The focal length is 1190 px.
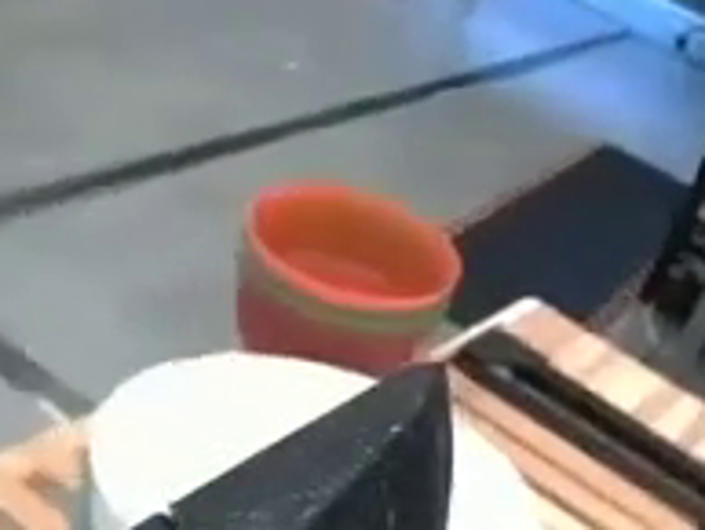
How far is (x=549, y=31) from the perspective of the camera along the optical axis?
198.69 inches

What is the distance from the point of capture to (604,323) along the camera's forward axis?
2906 mm

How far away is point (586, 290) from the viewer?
3180 millimetres

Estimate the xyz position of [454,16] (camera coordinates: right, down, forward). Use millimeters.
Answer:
(424, -1011, 4834)

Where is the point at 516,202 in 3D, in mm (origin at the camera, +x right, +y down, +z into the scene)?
(493, -184, 3511)

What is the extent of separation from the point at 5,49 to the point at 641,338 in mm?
1862

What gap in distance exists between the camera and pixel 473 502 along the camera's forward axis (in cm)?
44.1

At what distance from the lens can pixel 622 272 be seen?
332.9 centimetres

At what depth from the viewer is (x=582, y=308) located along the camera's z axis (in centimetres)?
311.0

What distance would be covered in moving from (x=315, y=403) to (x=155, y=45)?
3402 mm

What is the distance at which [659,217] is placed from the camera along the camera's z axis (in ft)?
12.245

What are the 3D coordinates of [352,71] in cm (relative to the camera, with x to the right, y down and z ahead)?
(1.7, -63.9, 400.2)

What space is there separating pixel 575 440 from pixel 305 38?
328.3cm

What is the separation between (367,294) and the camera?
0.715 m

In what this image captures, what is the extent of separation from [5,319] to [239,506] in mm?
2469

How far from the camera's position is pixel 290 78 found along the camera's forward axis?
382.8 centimetres
